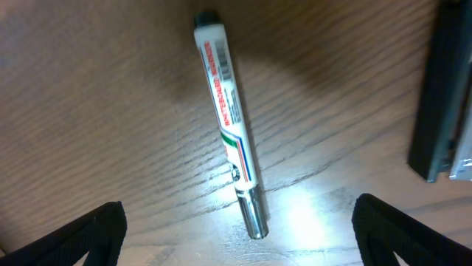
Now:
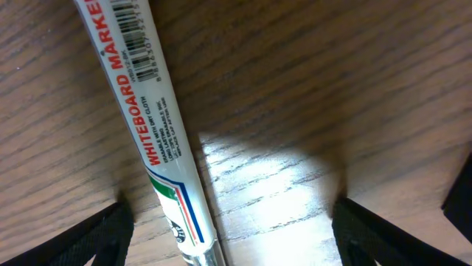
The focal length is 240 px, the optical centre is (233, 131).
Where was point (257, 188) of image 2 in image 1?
[282, 150]
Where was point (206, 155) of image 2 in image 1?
[252, 128]
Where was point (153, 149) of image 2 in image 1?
[227, 116]
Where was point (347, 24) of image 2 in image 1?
[326, 51]
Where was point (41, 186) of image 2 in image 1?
[153, 151]
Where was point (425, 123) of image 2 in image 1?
[381, 103]
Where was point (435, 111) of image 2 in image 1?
[385, 96]
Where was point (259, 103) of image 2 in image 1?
[282, 95]
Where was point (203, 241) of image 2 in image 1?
[250, 180]
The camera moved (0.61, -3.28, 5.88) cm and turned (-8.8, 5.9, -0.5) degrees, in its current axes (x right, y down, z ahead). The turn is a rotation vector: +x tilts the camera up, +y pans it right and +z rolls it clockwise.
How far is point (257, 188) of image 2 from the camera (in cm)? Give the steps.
Same point in image 1: (282, 150)
Lens distortion: small
Corrected for the turn = (282, 150) rotated by (8.8, -5.9, 0.5) degrees = (257, 113)
Parallax in y = 113 - 188 = -75 px
Pixels from centre = 113 - 131 = -18 px
Depth = (focal length * move down - pixels from centre * move ahead) / parallax = (240 * (-3.28) - (-18) * 5.88) / (-75) = (-787.2 - (-105.84)) / (-75) = -681.36 / (-75) = 9.1 cm
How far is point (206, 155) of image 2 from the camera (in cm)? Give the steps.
Same point in image 1: (252, 128)
Lens distortion: small
Corrected for the turn = (252, 128) rotated by (8.8, -5.9, 0.5) degrees = (227, 91)
Parallax in y = 91 - 155 = -64 px
Pixels from centre = 91 - 131 = -40 px
Depth = (focal length * move down - pixels from centre * move ahead) / parallax = (240 * (-3.28) - (-40) * 5.88) / (-64) = (-787.2 - (-235.2)) / (-64) = -552 / (-64) = 8.6 cm
